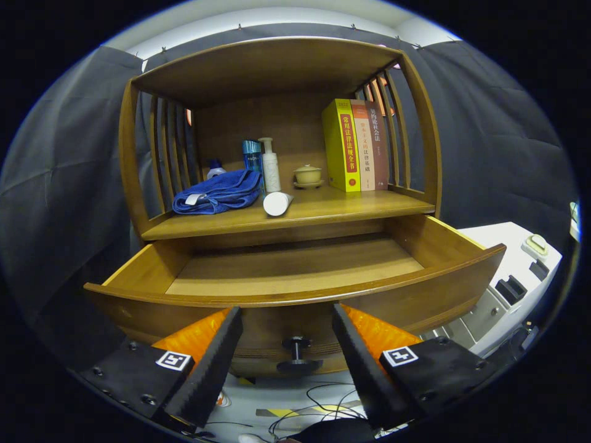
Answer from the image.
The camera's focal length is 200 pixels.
Seen from the camera, the white pump bottle seen at x=269, y=165 lies at a depth of 56 cm.
The crumpled blue towel seen at x=220, y=192 has a depth from the camera of 38 cm.
For the small lidded cup seen at x=308, y=175 versus the white tube seen at x=277, y=203, the deeper object is the small lidded cup.
From the lens, the countertop seen at x=355, y=209 is about 32 cm away.
In this image, the depth of the wooden drawer seen at x=293, y=271 is roughly 36 cm.
The camera's distance to the surface at x=260, y=156 comes out to 54 cm.
